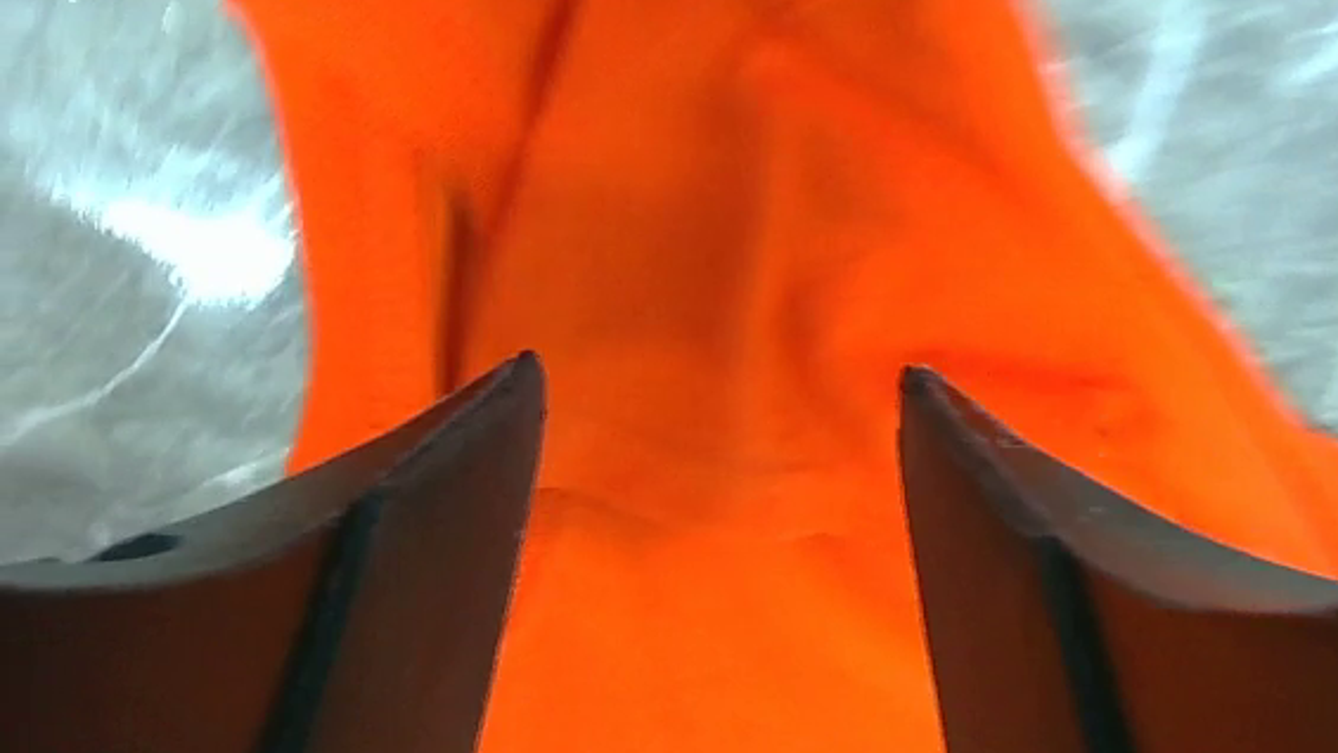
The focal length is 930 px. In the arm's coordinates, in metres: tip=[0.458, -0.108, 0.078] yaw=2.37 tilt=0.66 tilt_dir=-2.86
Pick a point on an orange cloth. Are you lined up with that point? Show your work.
Orange cloth: at (666, 95)
Going straight down, the gripper lands at: (628, 268)
Gap right in the picture ≈ 0.009 m
Gap up in the picture ≈ 0.038 m
Picture right, in the arm's axes = (cos(yaw), sin(yaw)) = (cos(2.37), sin(2.37)) = (-0.717, 0.697)
Picture up, in the arm's axes = (-sin(yaw), cos(yaw)) = (-0.697, -0.717)
Move = gap right * picture right + gap up * picture up = 0.009 * (-0.717, 0.697) + 0.038 * (-0.697, -0.717) = (-0.033, -0.021) m
Goal = tip + move = (0.458, -0.108) + (-0.033, -0.021) = (0.425, -0.129) m
Distance to move = sqrt((-0.033)^2 + (-0.021)^2) = 0.039 m
Lined up (within 0.02 m)? 0.039 >= 0.02, so no
